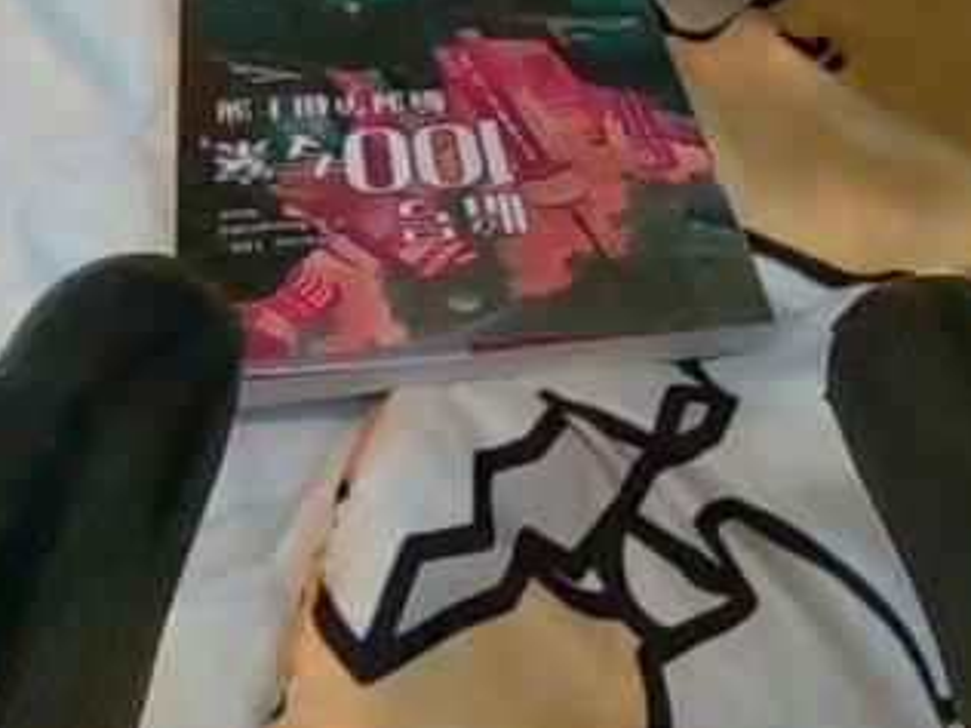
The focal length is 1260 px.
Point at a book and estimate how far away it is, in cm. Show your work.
Position in the image: (447, 179)
Edge pixels: (180, 149), (684, 94)
Apparent size = √((684 - 180)² + (149 - 94)²) = 507 px
True size ≈ 13.5 cm
Distance from the camera = focal length · true size / apparent size = 1260 · 13.5 / 507 = 33.6 cm
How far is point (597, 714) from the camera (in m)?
0.254
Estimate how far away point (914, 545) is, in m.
0.094
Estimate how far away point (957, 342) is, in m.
0.088
